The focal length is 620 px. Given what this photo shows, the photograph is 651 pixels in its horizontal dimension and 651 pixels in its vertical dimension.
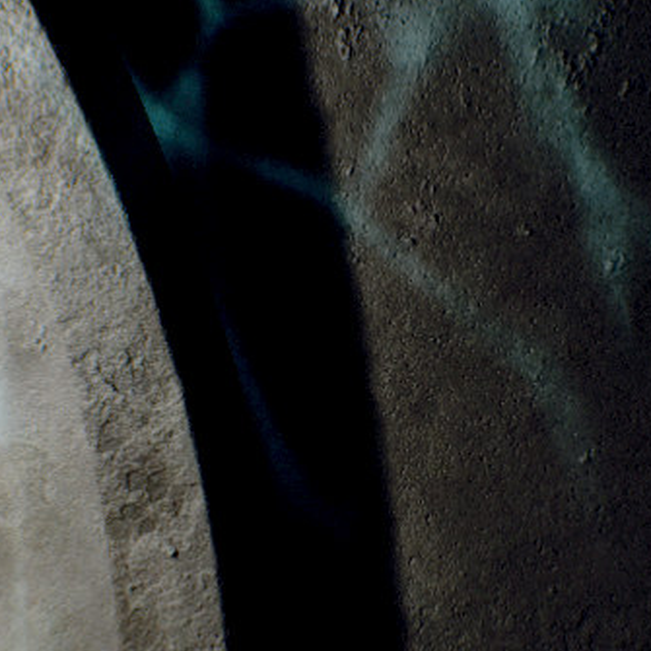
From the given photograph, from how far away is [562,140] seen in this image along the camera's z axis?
126 cm

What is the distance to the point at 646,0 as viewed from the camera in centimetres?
117

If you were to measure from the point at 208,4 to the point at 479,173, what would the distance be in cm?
68

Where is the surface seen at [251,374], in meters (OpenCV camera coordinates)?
(-0.16, 0.12, 1.54)

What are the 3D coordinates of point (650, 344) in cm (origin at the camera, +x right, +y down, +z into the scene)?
(67, 4, 119)

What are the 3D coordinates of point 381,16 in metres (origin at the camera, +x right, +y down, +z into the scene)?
(0.13, -0.63, 1.34)

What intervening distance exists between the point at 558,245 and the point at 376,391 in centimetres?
51

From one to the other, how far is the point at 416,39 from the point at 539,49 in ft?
0.83

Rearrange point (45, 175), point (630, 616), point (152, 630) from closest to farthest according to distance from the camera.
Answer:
point (630, 616)
point (152, 630)
point (45, 175)

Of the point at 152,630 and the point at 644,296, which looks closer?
the point at 644,296

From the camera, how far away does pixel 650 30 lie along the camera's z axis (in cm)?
118

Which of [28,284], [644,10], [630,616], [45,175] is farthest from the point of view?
[28,284]

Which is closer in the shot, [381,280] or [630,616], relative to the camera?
[630,616]

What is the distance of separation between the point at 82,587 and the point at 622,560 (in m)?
1.35

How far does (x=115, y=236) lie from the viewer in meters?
1.39

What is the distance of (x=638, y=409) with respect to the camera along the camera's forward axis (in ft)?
3.87

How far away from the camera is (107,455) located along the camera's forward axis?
1.42 metres

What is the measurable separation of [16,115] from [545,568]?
142cm

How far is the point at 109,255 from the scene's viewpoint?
1.40 metres

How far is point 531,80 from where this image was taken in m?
1.26

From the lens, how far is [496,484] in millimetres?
1277

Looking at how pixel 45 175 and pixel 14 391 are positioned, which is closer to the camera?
pixel 45 175

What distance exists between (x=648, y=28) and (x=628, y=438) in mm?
807
